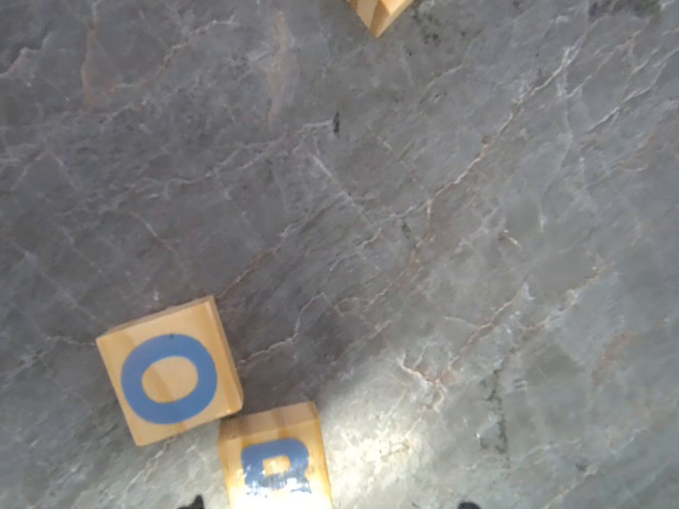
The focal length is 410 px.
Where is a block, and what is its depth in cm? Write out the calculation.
Position in the image: (270, 444)
Edges: (225, 482), (325, 461)
Apparent span = √((325 - 225)² + (482 - 461)²) = 102 px
Physical span ≈ 2.9 cm
Distance = focal length × physical span / apparent span = 410 × 2.9 / 102 = 11.7 cm
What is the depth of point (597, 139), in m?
0.135
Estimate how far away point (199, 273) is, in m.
0.120
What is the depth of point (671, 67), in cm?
13.6
